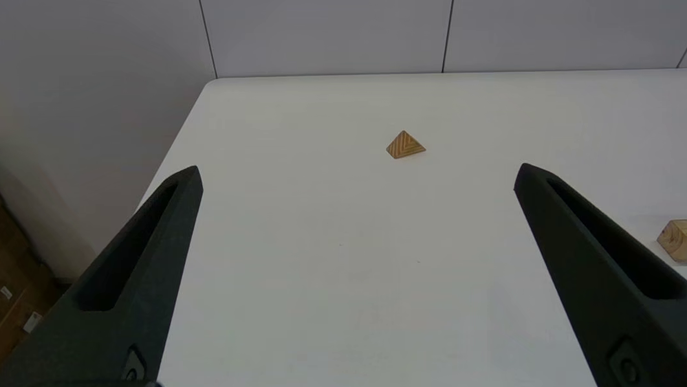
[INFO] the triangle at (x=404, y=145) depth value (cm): 54.5
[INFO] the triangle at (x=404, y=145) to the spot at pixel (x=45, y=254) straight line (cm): 106.8
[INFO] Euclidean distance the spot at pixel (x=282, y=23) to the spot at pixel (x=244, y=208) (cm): 35.6
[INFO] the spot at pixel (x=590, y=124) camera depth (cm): 60.5
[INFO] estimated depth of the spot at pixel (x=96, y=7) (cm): 65.9
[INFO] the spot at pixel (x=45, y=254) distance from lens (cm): 109.9
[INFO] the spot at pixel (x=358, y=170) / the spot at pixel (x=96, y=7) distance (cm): 51.5
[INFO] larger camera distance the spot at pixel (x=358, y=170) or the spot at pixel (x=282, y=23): spot at pixel (x=282, y=23)
